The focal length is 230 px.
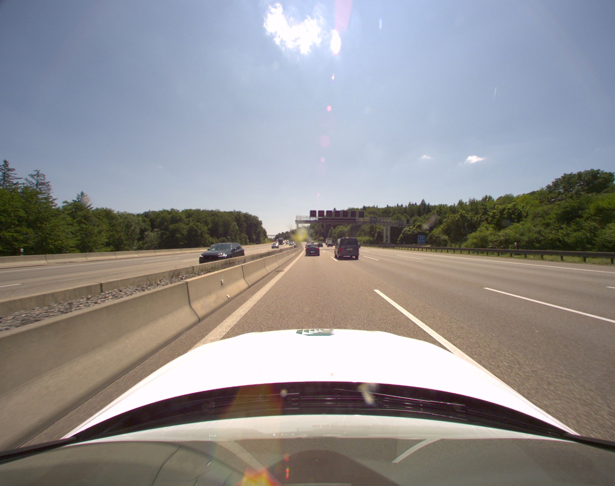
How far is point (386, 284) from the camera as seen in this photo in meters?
8.13

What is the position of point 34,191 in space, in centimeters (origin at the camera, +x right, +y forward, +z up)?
(-5661, 4693, 1000)

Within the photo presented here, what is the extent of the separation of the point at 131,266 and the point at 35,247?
151 ft

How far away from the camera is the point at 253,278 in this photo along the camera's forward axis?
29.1 feet

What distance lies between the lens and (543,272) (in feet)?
34.1

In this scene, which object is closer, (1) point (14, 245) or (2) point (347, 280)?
(2) point (347, 280)

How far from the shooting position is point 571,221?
21.2 meters

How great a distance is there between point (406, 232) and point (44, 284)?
7728 cm

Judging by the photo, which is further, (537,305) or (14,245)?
(14,245)

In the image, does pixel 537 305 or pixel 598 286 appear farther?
pixel 598 286

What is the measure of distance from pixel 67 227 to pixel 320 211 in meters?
55.6

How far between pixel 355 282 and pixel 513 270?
8789mm

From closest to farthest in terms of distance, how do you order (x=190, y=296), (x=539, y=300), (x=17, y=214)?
1. (x=190, y=296)
2. (x=539, y=300)
3. (x=17, y=214)

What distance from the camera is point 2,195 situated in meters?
40.1

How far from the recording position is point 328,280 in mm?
9385

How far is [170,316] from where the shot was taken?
12.8 ft

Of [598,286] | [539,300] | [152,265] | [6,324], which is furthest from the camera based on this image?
[152,265]

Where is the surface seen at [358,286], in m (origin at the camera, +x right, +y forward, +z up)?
(1.61, 7.98, -1.52)

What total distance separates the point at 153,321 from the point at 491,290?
8.46 m

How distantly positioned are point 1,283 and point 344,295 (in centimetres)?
1474

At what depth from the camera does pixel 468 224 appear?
121ft

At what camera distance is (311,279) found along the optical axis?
9796 millimetres

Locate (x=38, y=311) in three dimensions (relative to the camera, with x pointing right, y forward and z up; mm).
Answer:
(-4088, 3444, -1031)
